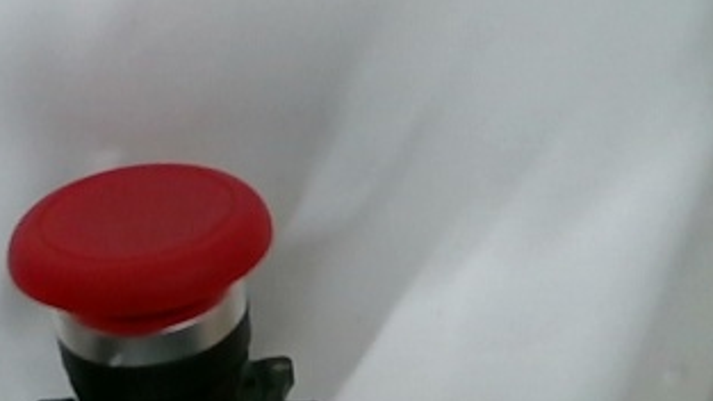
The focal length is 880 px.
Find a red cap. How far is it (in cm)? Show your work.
Pixel: (130, 249)
Edges: (10, 249), (267, 249)
Span in the image = 267 - 10 = 257 px
Physical span ≈ 3.9 cm
Distance from the camera = focal length * physical span / span in the image = 880 * 3.9 / 257 = 13.4 cm
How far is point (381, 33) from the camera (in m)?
0.16
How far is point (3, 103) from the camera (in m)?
0.15
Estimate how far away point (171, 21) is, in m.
0.15
